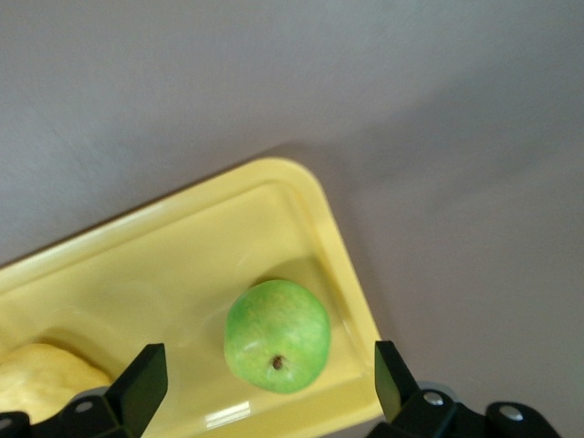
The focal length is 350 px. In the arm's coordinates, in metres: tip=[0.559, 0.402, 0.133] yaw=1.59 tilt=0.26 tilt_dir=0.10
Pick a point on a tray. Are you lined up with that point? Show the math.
Tray: at (159, 274)
Going straight down, the gripper lands at: (275, 234)
Error right in the image ~ -0.098 m
Error up in the image ~ -0.034 m
Image right, in the arm's axes = (cos(yaw), sin(yaw)) = (cos(1.59), sin(1.59)) = (-0.019, 1.000)
Image up, in the arm's axes = (-sin(yaw), cos(yaw)) = (-1.000, -0.019)
Move = error right * image right + error up * image up = -0.098 * (-0.019, 1.000) + (-0.034) * (-1.000, -0.019) = (0.036, -0.097) m
Goal = tip + move = (0.559, 0.402) + (0.036, -0.097) = (0.595, 0.305) m
Distance to move = sqrt(0.036**2 + (-0.097)**2) = 0.103 m
Lined up (within 0.02 m)? 0.103 >= 0.02, so no
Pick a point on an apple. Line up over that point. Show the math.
Apple: at (276, 346)
Going straight down, the gripper lands at: (275, 234)
Error right in the image ~ 0.001 m
Error up in the image ~ -0.055 m
Image right, in the arm's axes = (cos(yaw), sin(yaw)) = (cos(1.59), sin(1.59)) = (-0.019, 1.000)
Image up, in the arm's axes = (-sin(yaw), cos(yaw)) = (-1.000, -0.019)
Move = error right * image right + error up * image up = 0.001 * (-0.019, 1.000) + (-0.055) * (-1.000, -0.019) = (0.055, 0.002) m
Goal = tip + move = (0.559, 0.402) + (0.055, 0.002) = (0.614, 0.404) m
Distance to move = sqrt(0.055**2 + 0.002**2) = 0.055 m
Lined up before the move (within 0.02 m)? 0.055 >= 0.02, so no
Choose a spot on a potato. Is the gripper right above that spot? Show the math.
Potato: at (43, 376)
Going straight down, the gripper lands at: (275, 234)
Error right in the image ~ -0.190 m
Error up in the image ~ -0.106 m
Image right, in the arm's axes = (cos(yaw), sin(yaw)) = (cos(1.59), sin(1.59)) = (-0.019, 1.000)
Image up, in the arm's axes = (-sin(yaw), cos(yaw)) = (-1.000, -0.019)
Move = error right * image right + error up * image up = -0.190 * (-0.019, 1.000) + (-0.106) * (-1.000, -0.019) = (0.110, -0.188) m
Goal = tip + move = (0.559, 0.402) + (0.110, -0.188) = (0.669, 0.214) m
Distance to move = sqrt(0.110**2 + (-0.188)**2) = 0.218 m
Lined up (within 0.02 m)? 0.218 >= 0.02, so no
